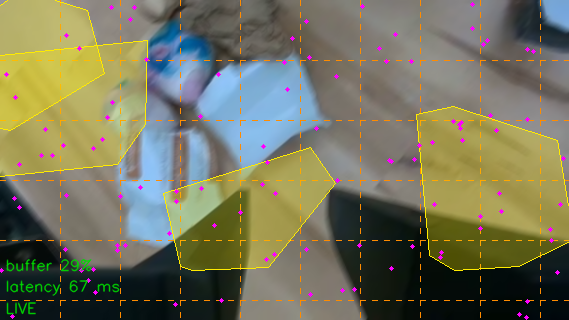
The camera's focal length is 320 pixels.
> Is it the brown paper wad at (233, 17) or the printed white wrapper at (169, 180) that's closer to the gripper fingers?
The printed white wrapper.
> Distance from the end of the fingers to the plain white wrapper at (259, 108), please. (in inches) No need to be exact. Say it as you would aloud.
Five inches.
